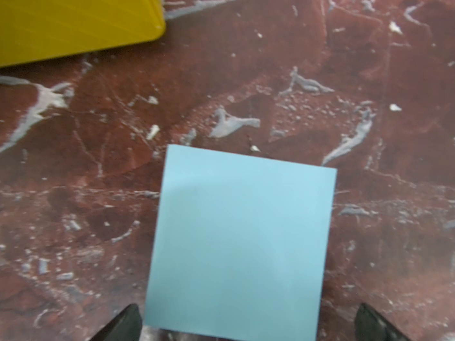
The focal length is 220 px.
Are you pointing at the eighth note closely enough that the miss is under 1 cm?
No.

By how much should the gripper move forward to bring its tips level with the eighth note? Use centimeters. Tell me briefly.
1.5 cm more.

